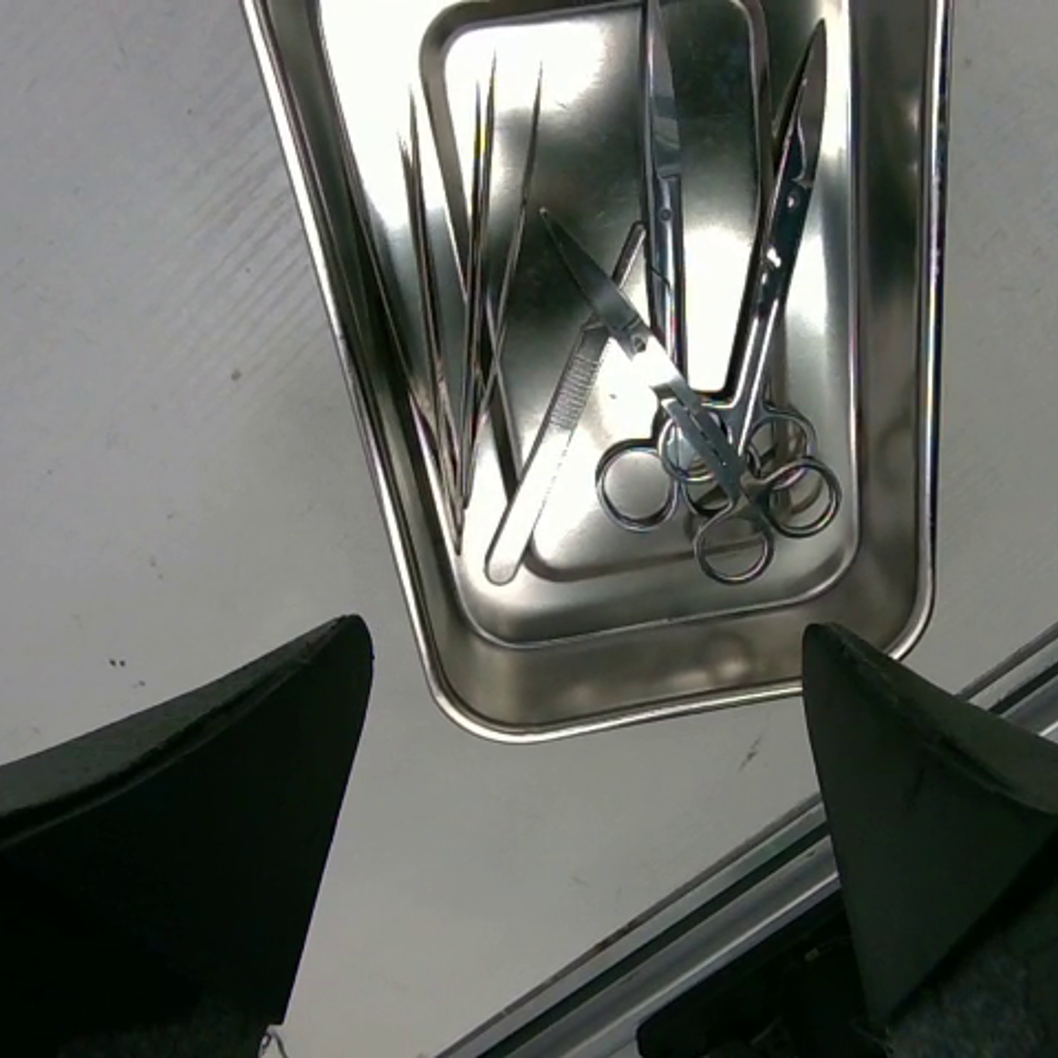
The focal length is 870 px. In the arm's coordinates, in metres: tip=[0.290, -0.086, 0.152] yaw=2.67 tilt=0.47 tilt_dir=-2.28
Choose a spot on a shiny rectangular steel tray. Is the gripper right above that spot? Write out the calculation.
Shiny rectangular steel tray: pixel (609, 633)
Where the gripper would land: (557, 415)
Error right in the image ≈ 0.016 m
Error up in the image ≈ -0.079 m
Image right, in the arm's axes = (cos(yaw), sin(yaw)) = (cos(2.67), sin(2.67)) = (-0.891, 0.454)
Image up, in the arm's axes = (-sin(yaw), cos(yaw)) = (-0.454, -0.891)
Move = error right × image right + error up × image up = 0.016 × (-0.891, 0.454) + (-0.079) × (-0.454, -0.891) = (0.022, 0.078) m
Target = tip + move = (0.290, -0.086) + (0.022, 0.078) = (0.312, -0.008) m
Distance to move = √(0.022² + 0.078²) = 0.081 m
Lined up (within 0.02 m)? 0.081 ≥ 0.02, so no
